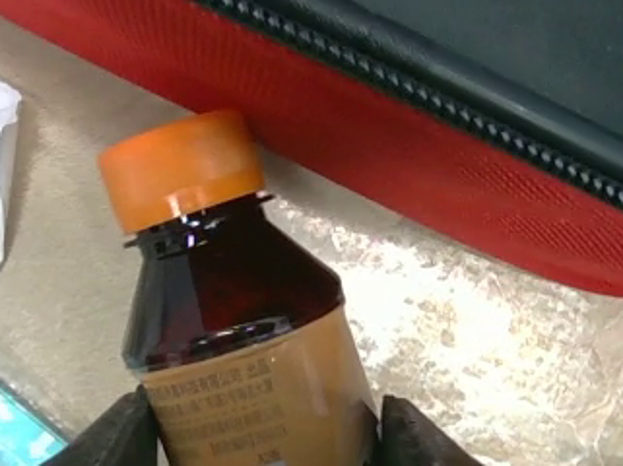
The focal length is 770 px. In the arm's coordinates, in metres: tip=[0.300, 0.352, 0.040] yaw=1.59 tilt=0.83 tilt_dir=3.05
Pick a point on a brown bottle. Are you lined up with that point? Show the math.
Brown bottle: at (239, 350)
Spot straight below the gripper: (272, 414)
Gap right in the picture ≈ -0.008 m
Gap up in the picture ≈ 0.015 m
Picture right, in the arm's axes = (cos(yaw), sin(yaw)) = (cos(1.59), sin(1.59)) = (-0.019, 1.000)
Picture up, in the arm's axes = (-sin(yaw), cos(yaw)) = (-1.000, -0.019)
Move = gap right * picture right + gap up * picture up = -0.008 * (-0.019, 1.000) + 0.015 * (-1.000, -0.019) = (-0.015, -0.008) m
Target = tip + move = (0.300, 0.352) + (-0.015, -0.008) = (0.285, 0.344) m
Distance to move = sqrt((-0.015)^2 + (-0.008)^2) = 0.017 m
Lined up (within 0.02 m)? 0.017 < 0.02, so yes
